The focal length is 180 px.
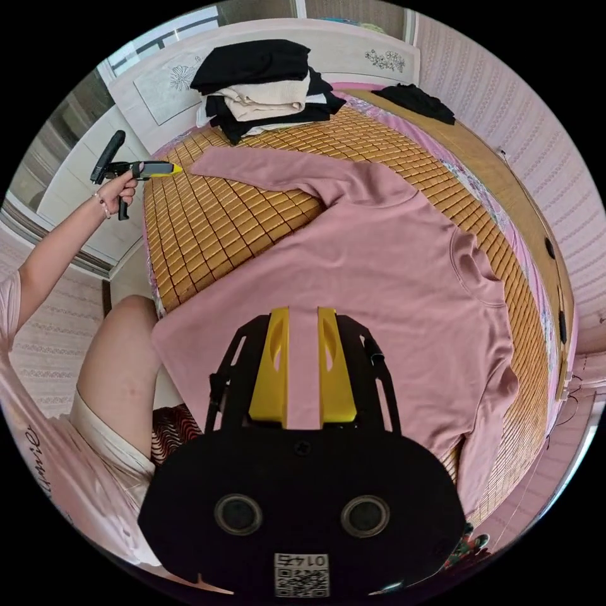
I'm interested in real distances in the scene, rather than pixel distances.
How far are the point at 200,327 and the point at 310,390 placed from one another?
0.20m

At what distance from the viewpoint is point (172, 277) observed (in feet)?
0.93

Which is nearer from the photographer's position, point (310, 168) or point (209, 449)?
point (209, 449)

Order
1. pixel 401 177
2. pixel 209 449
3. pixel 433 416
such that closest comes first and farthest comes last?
pixel 209 449
pixel 433 416
pixel 401 177

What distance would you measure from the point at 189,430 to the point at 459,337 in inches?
27.00

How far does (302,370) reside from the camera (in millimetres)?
242

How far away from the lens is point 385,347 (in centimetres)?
24.6

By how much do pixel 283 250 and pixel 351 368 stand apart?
0.23 metres

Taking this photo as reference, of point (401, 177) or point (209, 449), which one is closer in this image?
point (209, 449)

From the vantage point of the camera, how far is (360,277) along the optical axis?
0.27 meters

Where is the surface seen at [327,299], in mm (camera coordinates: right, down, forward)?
(37, -16, 260)

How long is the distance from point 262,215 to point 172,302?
233 millimetres

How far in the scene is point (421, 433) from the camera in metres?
0.21

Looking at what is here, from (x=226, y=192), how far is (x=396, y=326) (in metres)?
0.42

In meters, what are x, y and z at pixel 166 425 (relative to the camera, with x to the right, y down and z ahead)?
(-0.367, 0.310, 0.331)

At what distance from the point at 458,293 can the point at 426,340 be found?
0.12 metres

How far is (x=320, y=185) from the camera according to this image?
30.1 centimetres

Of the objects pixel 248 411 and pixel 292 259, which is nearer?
pixel 248 411

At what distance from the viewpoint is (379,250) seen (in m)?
0.28

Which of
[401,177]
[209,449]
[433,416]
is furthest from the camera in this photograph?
[401,177]

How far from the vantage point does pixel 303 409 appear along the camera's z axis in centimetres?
23.1

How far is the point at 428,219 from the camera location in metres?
0.29

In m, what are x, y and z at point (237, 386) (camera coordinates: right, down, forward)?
(-0.027, 0.032, 0.068)
